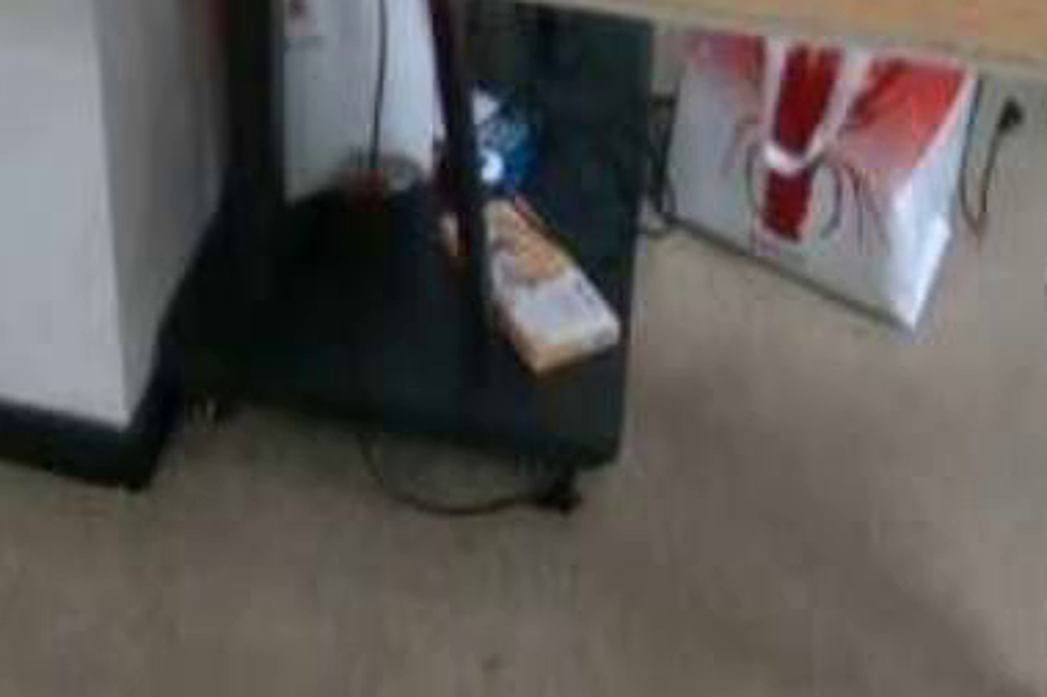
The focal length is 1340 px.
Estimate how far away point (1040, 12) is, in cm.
17.7
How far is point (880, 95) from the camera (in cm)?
130.0
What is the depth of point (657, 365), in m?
1.326
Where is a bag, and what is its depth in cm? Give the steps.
Position in the image: (811, 152)
Edge pixels: (670, 149), (952, 200)
Apparent span = sqrt((952 - 670)^2 + (200 - 149)^2) = 287 px
True span ≈ 28.9 cm
Distance = focal length * true span / apparent span = 1340 * 28.9 / 287 = 134.9 cm
